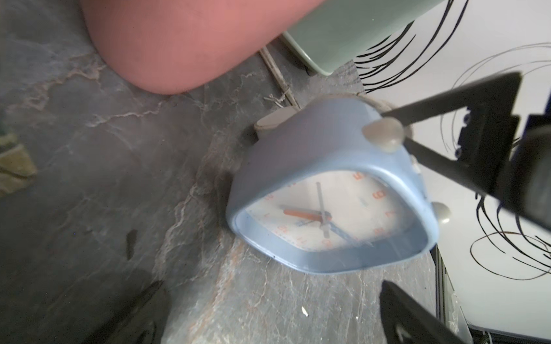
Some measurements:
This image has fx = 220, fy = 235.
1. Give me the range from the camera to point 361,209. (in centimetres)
10.3 cm
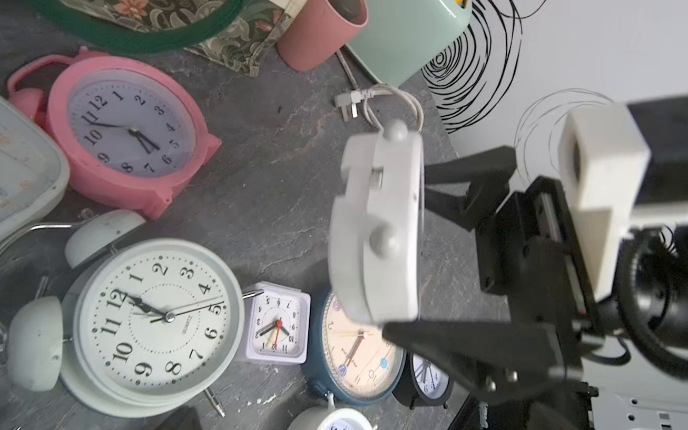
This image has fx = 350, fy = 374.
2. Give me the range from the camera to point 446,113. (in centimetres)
76.1 cm
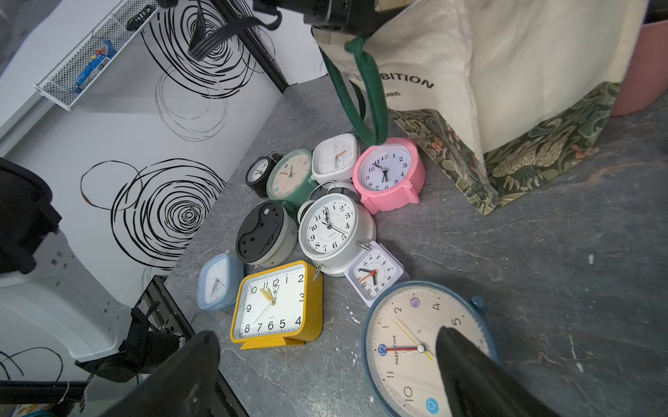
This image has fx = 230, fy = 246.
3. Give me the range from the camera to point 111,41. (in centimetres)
49.7 cm
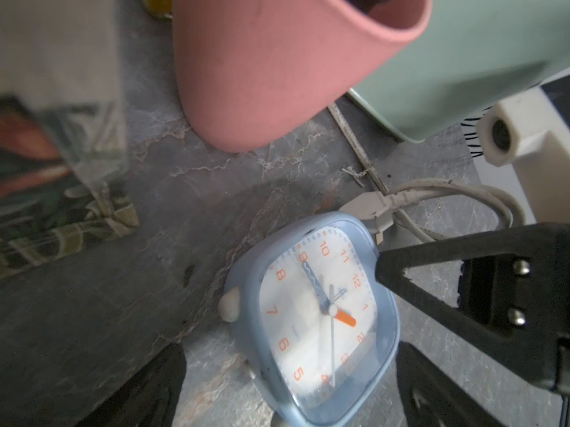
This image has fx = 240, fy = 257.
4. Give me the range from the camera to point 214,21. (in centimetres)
6.8 cm
